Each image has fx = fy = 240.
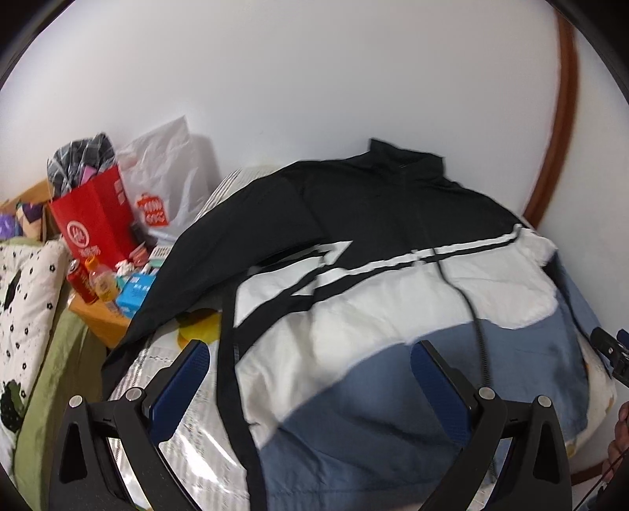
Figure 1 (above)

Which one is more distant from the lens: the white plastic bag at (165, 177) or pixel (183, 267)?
white plastic bag at (165, 177)
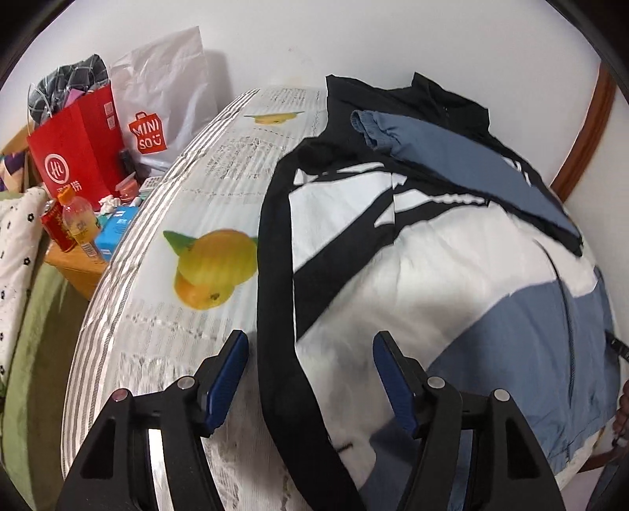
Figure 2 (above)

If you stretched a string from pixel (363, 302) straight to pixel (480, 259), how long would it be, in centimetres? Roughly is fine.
12
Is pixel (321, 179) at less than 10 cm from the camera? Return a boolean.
False
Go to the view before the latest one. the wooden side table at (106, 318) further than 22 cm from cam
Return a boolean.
True
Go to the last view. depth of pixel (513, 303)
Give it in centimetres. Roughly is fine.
13
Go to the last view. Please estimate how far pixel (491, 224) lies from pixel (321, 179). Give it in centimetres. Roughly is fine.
18
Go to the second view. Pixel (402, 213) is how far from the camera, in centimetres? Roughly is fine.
19
